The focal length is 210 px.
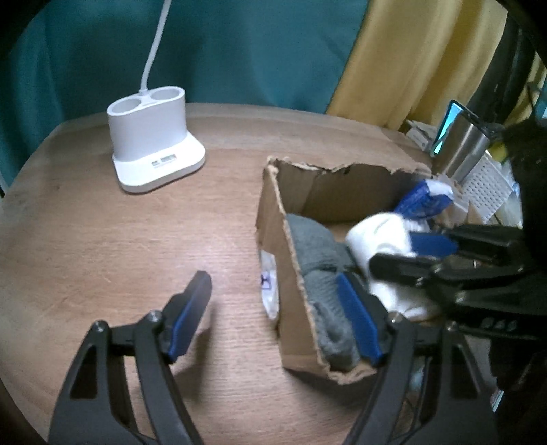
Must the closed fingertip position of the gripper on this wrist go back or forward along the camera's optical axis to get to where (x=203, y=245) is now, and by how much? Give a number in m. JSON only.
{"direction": "forward", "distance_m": 0.024}

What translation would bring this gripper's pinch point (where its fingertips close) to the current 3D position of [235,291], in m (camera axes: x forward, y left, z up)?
(0.007, 0.025, -0.015)

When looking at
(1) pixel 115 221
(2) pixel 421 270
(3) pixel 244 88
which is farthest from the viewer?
(3) pixel 244 88

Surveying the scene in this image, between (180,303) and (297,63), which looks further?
(297,63)

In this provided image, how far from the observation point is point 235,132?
264 mm

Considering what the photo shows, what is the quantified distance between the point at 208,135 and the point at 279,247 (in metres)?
0.210

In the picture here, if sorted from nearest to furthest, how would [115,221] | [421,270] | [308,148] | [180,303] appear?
[180,303]
[421,270]
[115,221]
[308,148]

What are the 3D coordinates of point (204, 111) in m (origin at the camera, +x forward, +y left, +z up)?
(0.299, 0.111, 0.179)

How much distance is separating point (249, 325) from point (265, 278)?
3.7 cm

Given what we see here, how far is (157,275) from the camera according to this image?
0.131 m

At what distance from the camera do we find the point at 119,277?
12.2 cm

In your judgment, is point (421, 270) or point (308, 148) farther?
point (308, 148)

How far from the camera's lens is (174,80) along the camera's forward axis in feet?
0.893

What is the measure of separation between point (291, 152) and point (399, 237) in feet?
0.556

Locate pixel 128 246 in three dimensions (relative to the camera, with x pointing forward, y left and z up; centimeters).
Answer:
(13.9, 11.5, -2.2)

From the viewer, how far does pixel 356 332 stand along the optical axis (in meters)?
0.077

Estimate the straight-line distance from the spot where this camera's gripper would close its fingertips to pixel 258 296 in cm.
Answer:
2.2

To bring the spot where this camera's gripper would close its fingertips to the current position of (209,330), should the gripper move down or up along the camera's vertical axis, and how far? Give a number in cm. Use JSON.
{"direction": "down", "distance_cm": 3.7}

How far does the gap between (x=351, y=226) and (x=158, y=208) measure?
0.592ft

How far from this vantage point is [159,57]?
0.227 m

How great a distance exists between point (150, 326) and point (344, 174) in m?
0.151

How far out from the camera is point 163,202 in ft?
0.563

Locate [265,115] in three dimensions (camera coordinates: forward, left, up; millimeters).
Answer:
(319, 9, 174)

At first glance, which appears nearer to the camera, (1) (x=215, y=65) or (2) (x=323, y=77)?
(1) (x=215, y=65)

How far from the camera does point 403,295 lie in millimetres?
118

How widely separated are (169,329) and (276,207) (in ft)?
0.250

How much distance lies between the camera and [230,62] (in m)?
0.269
